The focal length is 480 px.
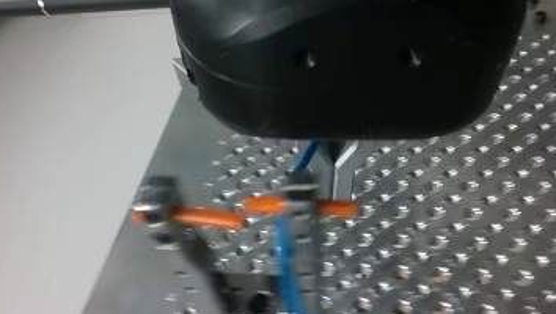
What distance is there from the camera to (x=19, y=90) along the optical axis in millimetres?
1723

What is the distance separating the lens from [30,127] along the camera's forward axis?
1.57 metres

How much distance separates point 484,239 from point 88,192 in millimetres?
1252

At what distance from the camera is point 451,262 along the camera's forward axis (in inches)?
9.95

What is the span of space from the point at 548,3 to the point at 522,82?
108 mm

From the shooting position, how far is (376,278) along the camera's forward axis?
0.25 metres

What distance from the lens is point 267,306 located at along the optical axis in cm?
12.0

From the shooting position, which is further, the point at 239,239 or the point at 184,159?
the point at 184,159

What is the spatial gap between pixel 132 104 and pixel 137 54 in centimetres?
28.6

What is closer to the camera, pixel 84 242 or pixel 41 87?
pixel 84 242

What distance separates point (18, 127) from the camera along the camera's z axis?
1579 millimetres

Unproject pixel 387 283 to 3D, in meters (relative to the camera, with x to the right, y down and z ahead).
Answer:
(0.058, 0.067, 0.251)

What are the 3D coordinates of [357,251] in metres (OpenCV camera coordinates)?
(0.045, 0.053, 0.266)

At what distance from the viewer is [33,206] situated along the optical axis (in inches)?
52.55

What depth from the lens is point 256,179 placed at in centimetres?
31.6

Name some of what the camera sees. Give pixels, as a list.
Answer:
- blurred orange clip (270,204)

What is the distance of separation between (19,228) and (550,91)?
51.82 inches
